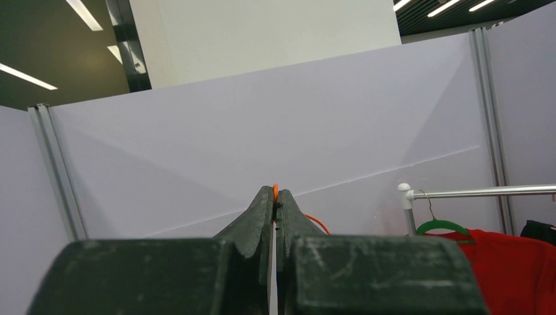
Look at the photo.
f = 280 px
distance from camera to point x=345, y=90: 78.3 cm
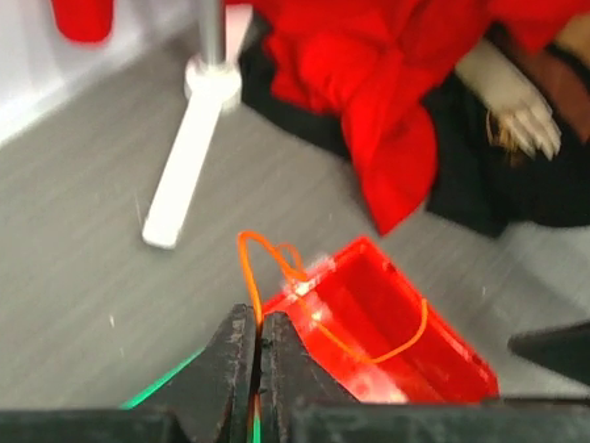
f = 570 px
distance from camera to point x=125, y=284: 47.9 cm
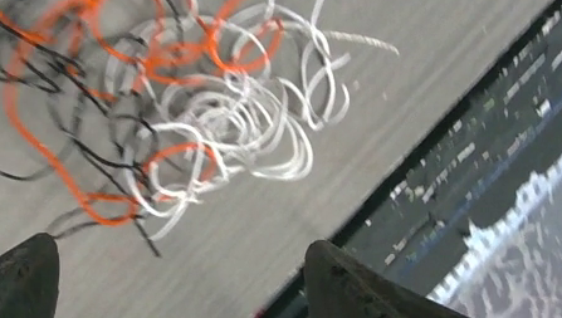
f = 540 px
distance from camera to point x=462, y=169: 39.4 cm
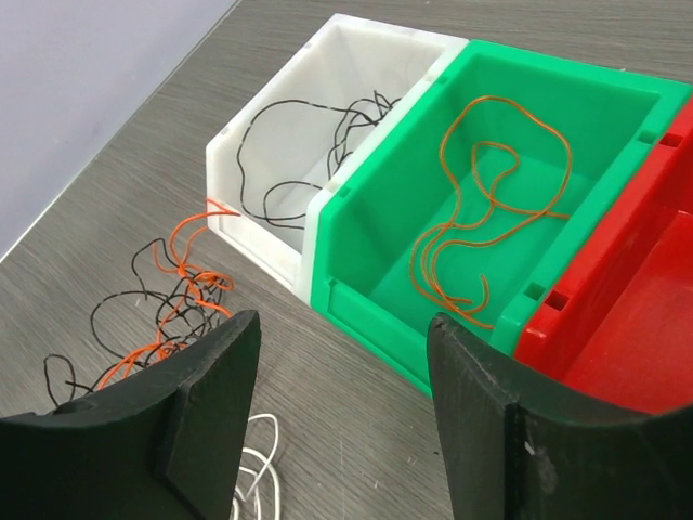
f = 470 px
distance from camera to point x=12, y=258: 49.6 cm
